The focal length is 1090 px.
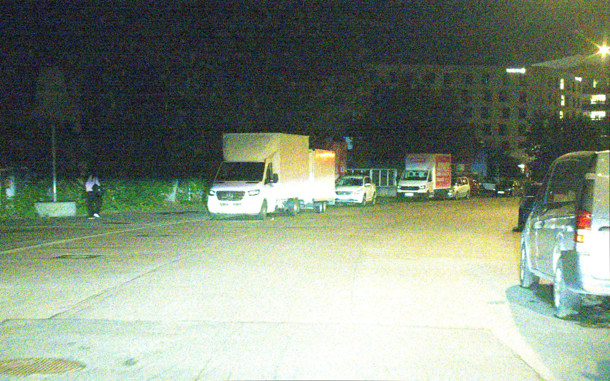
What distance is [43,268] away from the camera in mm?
19084

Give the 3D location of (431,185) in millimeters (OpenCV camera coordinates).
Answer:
(8452, -52, 71421)

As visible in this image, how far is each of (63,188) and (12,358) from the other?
30.5 metres

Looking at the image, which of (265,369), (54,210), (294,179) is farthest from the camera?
(294,179)

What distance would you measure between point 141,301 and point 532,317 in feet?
16.0

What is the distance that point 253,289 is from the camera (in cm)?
1549

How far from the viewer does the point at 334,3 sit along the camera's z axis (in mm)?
58594

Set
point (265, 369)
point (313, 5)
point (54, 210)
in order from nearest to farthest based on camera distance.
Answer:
point (265, 369) < point (54, 210) < point (313, 5)

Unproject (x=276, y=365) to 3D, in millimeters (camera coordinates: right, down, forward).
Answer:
(-224, 1503, 9214)

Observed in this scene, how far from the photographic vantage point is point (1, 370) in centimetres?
882

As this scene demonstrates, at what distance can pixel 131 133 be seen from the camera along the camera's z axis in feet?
157

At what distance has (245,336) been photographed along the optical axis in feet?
35.5

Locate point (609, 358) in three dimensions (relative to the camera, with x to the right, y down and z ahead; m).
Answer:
(2.84, 1.59, 10.09)

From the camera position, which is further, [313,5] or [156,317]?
[313,5]

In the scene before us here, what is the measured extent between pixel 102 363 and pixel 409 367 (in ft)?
8.53

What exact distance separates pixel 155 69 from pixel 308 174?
7.17 meters

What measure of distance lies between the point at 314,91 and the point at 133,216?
1910 cm

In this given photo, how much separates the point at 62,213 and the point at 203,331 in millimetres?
27340

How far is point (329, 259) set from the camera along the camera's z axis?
840 inches

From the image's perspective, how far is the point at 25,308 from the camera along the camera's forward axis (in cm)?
1305

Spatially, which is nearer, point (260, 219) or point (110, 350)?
point (110, 350)

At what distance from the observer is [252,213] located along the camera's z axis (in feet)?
124
